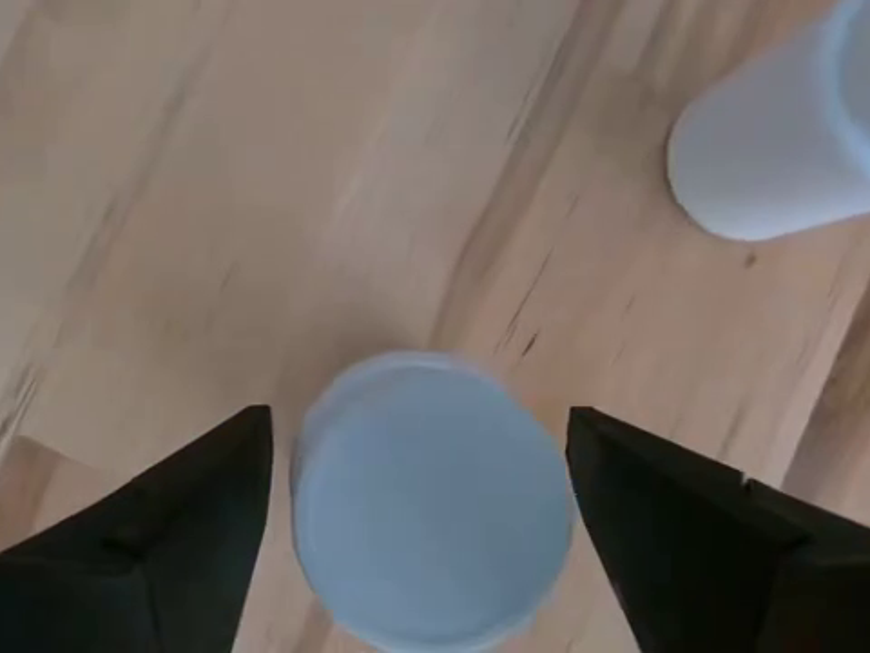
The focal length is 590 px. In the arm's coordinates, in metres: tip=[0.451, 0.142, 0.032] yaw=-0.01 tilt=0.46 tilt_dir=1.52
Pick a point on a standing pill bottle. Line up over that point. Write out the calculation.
Standing pill bottle: at (430, 497)
Going straight down, the gripper lands at: (430, 427)
Error right in the picture ≈ -0.002 m
Error up in the picture ≈ -0.010 m
Picture right, in the arm's axes = (cos(yaw), sin(yaw)) = (cos(-0.01), sin(-0.01)) = (1.000, -0.010)
Picture up, in the arm's axes = (-sin(yaw), cos(yaw)) = (0.010, 1.000)
Move = error right × picture right + error up × picture up = -0.002 × (1.000, -0.010) + (-0.010) × (0.010, 1.000) = (-0.002, -0.010) m
Target = tip + move = (0.451, 0.142) + (-0.002, -0.010) = (0.449, 0.132) m
Length of the move = √((-0.002)² + (-0.010)²) = 0.010 m
Already lined up (within 0.02 m)? 0.010 < 0.02, so yes
